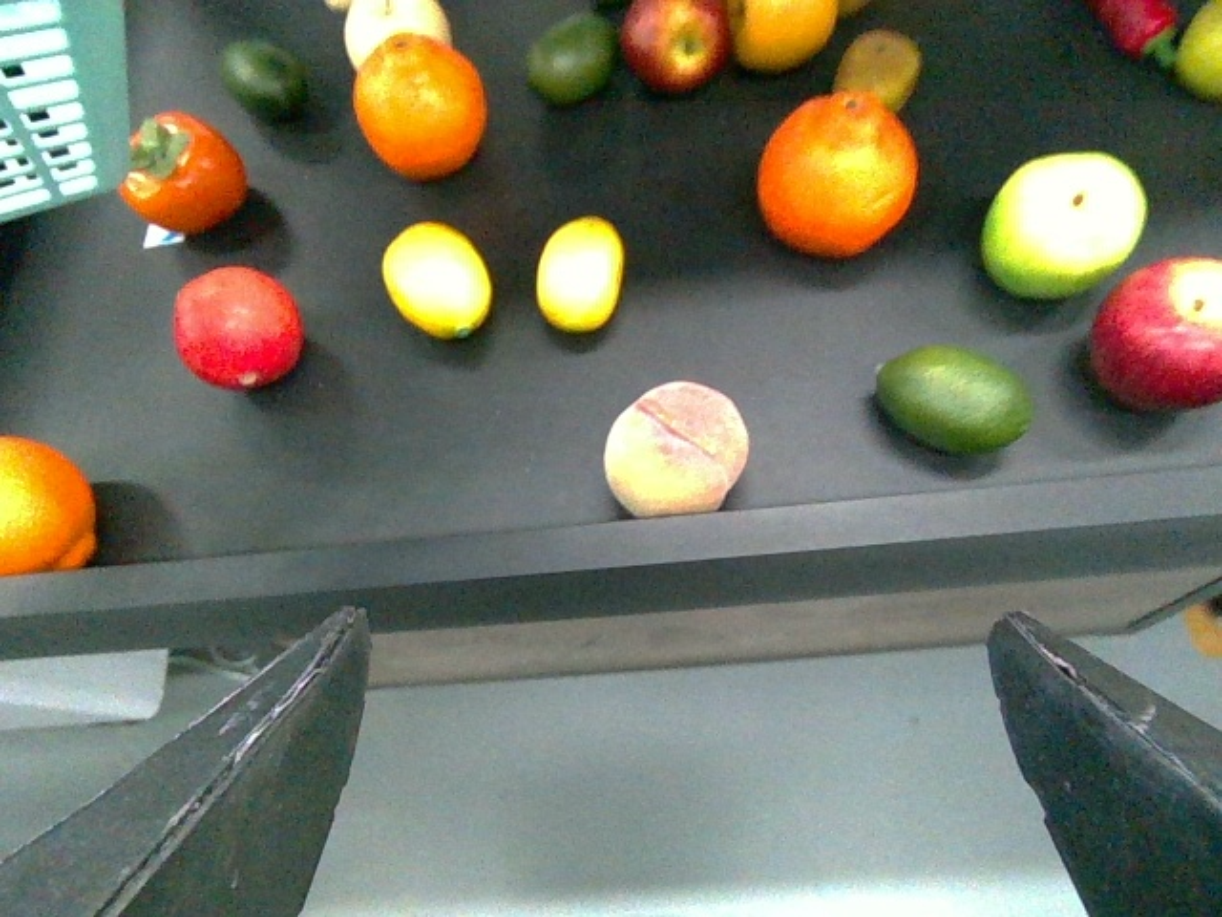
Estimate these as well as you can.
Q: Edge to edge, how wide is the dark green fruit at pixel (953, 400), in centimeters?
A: 5.7 centimeters
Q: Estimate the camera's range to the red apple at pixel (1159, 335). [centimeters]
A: 38.0 centimeters
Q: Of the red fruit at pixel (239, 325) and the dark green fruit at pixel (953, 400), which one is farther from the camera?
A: The red fruit
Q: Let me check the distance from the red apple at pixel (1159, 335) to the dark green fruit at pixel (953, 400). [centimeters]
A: 10.5 centimeters
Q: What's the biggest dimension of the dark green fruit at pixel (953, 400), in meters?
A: 0.080 meters
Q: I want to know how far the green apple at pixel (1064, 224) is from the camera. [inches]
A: 16.5 inches
